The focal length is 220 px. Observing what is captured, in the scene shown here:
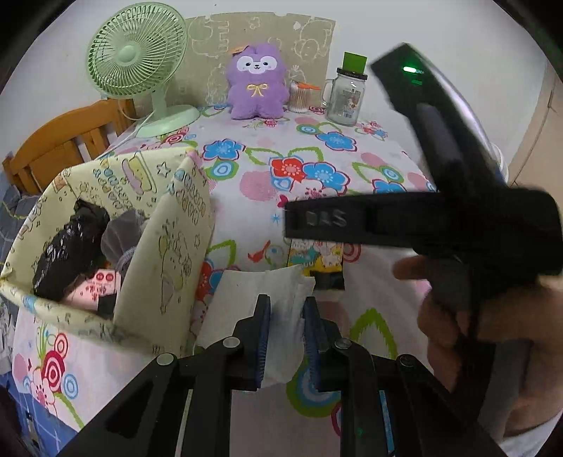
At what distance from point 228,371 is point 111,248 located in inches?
6.15

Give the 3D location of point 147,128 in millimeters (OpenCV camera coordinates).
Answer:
(-311, -266, 367)

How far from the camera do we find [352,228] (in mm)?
81

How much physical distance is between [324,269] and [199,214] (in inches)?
4.57

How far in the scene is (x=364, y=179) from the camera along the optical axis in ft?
1.020

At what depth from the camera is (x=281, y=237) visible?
22.9cm

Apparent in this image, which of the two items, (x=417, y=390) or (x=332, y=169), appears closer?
(x=417, y=390)

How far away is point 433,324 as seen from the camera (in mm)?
86

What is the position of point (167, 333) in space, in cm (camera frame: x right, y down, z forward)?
(-7.2, 5.4, 11.2)

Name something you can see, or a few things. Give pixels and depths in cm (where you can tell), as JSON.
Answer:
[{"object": "wooden chair", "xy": [63, 144]}, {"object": "grey cloth", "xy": [121, 236], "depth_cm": 14.3}, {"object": "white tissue", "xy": [246, 299], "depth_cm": 15.0}]

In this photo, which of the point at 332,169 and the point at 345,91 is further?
the point at 345,91

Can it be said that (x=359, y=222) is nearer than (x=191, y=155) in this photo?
Yes

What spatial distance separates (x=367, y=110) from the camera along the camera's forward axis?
535mm

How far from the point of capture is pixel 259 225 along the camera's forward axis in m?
0.236

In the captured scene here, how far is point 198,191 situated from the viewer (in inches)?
6.54

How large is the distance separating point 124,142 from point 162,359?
20.81 inches

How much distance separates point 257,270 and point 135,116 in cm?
64.6

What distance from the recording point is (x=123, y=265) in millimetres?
145
